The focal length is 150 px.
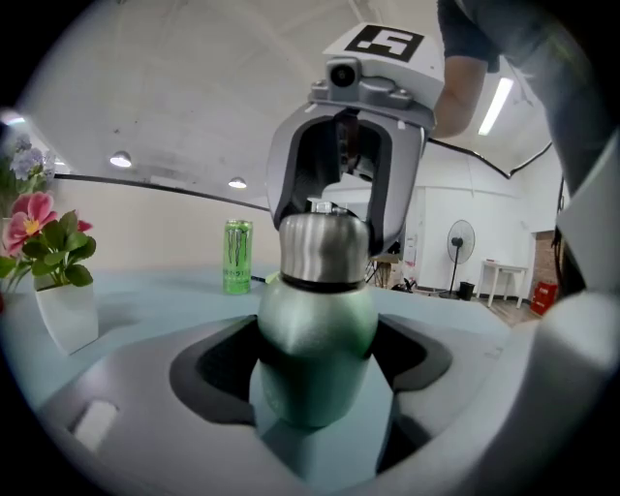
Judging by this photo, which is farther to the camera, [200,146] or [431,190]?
[200,146]

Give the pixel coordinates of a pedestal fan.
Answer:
(460, 257)

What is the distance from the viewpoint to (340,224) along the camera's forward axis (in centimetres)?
7.5

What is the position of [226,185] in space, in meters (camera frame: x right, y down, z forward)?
(-3.435, -2.487, 5.221)

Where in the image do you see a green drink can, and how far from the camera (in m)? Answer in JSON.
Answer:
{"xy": [237, 257], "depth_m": 0.252}

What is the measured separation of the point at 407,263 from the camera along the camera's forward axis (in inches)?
116.22

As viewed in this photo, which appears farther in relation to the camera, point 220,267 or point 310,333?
point 220,267

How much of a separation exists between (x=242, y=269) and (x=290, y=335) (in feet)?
0.719

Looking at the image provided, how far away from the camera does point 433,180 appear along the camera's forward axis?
2.371 m

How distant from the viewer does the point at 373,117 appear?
3.03 inches

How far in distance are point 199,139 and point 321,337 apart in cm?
519.0

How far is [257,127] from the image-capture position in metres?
2.924

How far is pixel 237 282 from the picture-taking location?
25.6 cm

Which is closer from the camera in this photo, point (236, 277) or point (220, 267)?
point (236, 277)

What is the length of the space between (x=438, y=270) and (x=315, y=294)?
3.665 meters

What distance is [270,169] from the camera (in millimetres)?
87

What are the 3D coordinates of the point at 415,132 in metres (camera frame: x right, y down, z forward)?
(0.070, -0.076, 0.070)

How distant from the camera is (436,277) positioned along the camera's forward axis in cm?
250.8

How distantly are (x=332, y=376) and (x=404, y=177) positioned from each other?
0.125 meters
